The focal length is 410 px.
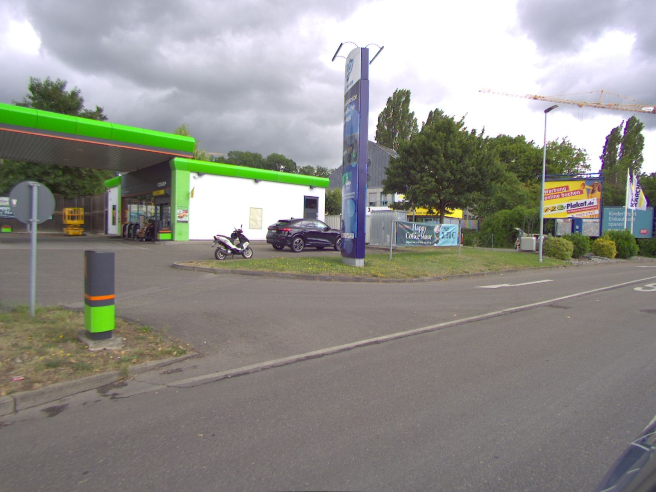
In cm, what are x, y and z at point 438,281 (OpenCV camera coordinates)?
(357, 111, 1327)

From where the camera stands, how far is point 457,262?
17052mm

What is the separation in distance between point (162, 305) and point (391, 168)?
1915cm

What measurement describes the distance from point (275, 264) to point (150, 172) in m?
14.6

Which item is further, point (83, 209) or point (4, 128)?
point (83, 209)

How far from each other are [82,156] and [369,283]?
63.3ft

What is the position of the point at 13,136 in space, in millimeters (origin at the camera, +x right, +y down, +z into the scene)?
(-13921, -4670, 17609)

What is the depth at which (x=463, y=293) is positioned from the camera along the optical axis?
11.0 m

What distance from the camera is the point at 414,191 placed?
24.4 meters

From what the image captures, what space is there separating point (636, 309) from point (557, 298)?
72.5 inches

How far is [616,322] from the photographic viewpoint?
308 inches

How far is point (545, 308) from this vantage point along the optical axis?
9.27 m

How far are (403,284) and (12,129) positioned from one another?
1655 centimetres

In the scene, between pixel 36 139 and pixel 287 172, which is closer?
pixel 36 139

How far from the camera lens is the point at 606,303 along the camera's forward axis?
1024cm

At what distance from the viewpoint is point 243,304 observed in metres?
8.00

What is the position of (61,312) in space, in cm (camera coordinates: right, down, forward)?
(-394, 95, 592)

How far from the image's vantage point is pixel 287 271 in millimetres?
12159

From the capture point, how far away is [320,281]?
37.5ft

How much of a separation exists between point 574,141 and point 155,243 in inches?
2558

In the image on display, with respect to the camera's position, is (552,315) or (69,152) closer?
(552,315)

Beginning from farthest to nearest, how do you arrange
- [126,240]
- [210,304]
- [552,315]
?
1. [126,240]
2. [552,315]
3. [210,304]

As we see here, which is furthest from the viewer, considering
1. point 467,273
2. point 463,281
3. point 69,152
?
point 69,152
